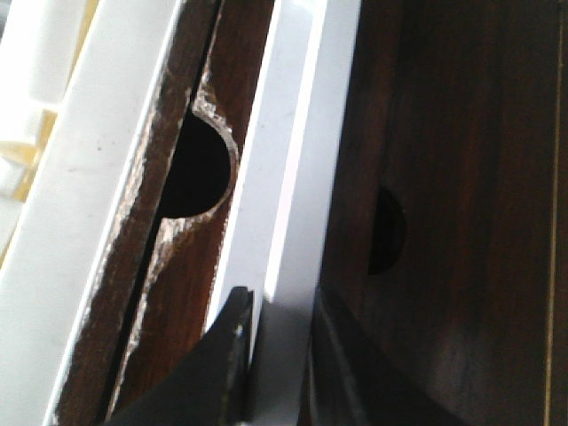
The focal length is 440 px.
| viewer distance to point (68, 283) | 145 millimetres. |
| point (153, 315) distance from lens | 149 millimetres. |
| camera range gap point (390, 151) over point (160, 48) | 30 millimetres. |
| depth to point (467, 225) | 201 millimetres. |
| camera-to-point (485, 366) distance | 195 millimetres. |
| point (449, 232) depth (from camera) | 198 millimetres. |
